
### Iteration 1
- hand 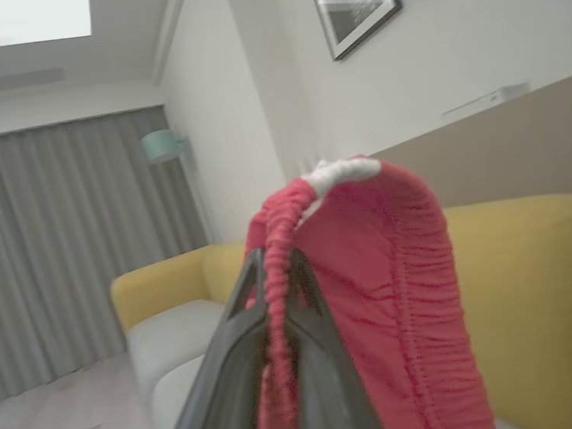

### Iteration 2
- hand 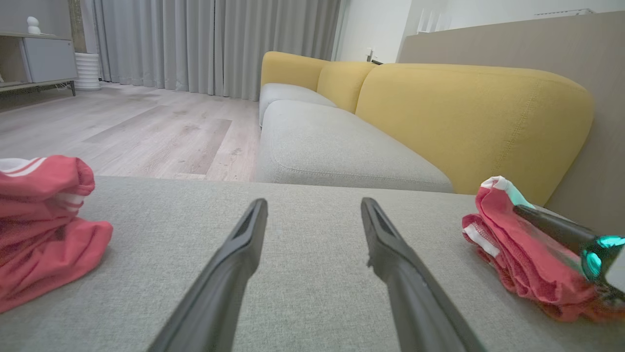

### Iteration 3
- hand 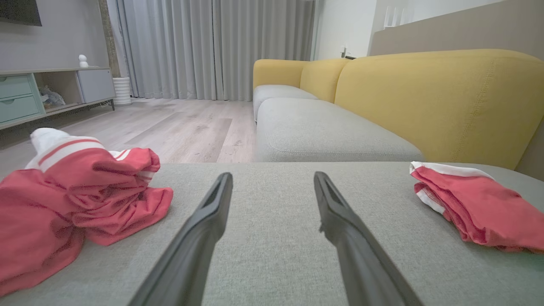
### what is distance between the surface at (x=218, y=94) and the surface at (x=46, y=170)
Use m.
3.64 metres

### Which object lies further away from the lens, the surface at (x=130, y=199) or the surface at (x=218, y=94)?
The surface at (x=218, y=94)

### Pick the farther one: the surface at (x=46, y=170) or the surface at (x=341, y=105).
The surface at (x=341, y=105)

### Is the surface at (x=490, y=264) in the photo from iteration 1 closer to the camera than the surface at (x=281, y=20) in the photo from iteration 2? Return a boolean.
True

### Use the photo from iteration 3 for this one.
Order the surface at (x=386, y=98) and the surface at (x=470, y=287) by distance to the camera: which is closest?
The surface at (x=470, y=287)

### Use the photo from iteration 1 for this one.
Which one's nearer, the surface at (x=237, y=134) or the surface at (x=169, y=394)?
The surface at (x=169, y=394)

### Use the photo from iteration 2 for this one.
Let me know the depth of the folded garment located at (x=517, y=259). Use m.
0.22 metres

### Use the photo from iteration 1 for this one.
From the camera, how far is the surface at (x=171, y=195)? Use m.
3.57 metres

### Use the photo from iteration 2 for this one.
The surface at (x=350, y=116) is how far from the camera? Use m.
1.27 metres

